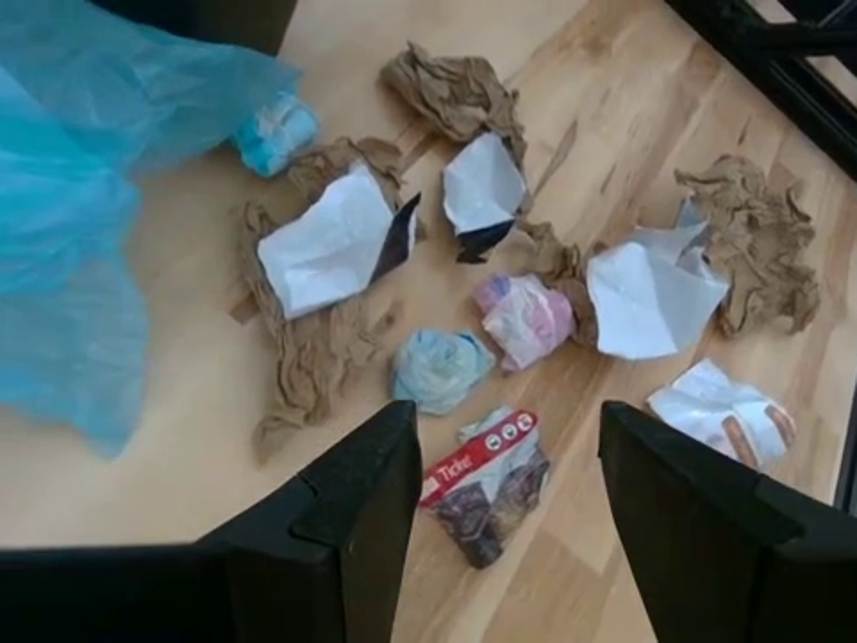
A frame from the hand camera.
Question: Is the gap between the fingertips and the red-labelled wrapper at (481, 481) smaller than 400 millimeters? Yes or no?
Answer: yes

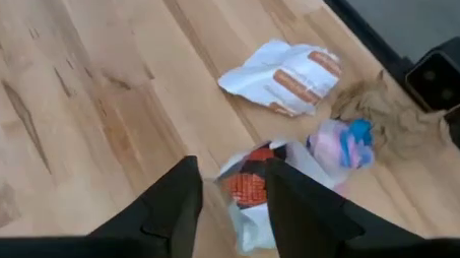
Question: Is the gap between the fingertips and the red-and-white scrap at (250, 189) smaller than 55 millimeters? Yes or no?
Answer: no

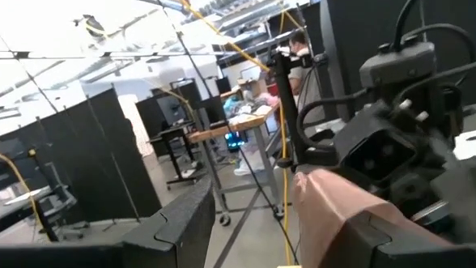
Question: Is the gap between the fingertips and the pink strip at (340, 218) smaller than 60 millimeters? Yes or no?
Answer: yes

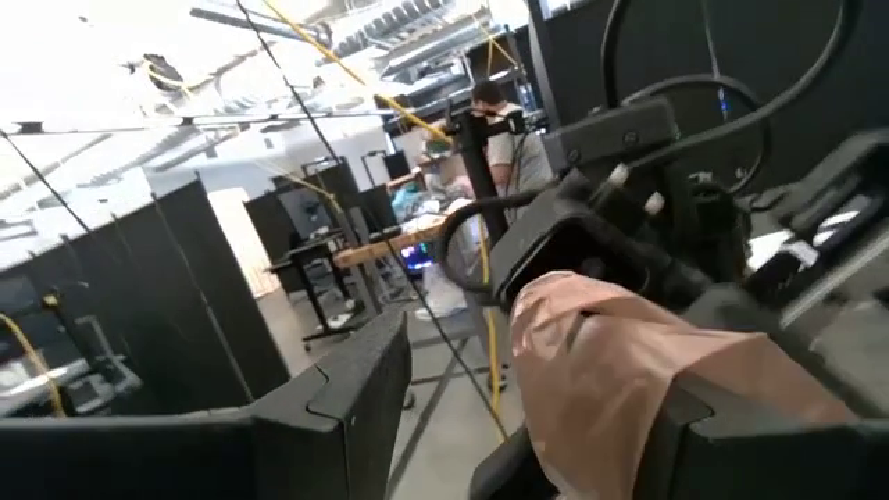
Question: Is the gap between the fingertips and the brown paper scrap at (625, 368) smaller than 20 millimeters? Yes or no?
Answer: no

